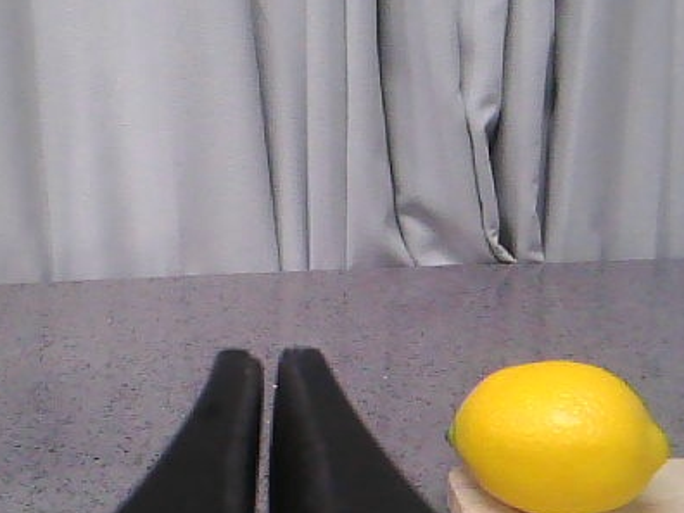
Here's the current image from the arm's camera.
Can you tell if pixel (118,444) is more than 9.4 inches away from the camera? Yes
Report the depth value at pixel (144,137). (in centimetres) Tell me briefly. Relative to the camera, pixel (144,137) sits at a depth of 69.0 centimetres.
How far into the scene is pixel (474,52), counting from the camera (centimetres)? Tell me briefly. The range from the camera to pixel (474,52) is 67.9 centimetres.
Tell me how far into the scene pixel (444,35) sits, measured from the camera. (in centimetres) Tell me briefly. Pixel (444,35) has a depth from the camera of 66.9 centimetres.
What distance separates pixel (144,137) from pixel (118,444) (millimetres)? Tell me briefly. Measured point to point, pixel (144,137) and pixel (118,444) are 292 millimetres apart.
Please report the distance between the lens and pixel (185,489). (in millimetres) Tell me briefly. The camera sees pixel (185,489) at a depth of 80 millimetres.
